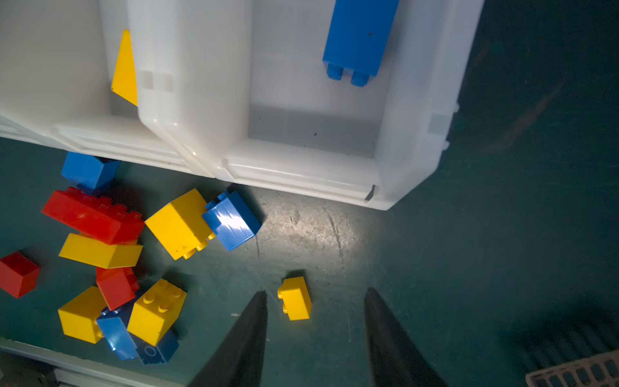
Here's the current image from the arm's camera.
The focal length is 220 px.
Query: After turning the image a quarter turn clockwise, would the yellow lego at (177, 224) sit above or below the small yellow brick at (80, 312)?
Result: Below
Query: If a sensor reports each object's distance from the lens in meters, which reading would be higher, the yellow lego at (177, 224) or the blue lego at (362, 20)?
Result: The yellow lego
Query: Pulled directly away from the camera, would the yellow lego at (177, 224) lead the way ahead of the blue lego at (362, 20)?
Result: Yes
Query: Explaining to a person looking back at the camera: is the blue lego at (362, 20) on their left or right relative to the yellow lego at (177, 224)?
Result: Left
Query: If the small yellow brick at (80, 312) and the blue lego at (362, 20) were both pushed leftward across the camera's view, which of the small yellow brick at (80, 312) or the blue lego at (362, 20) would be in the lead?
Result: The small yellow brick
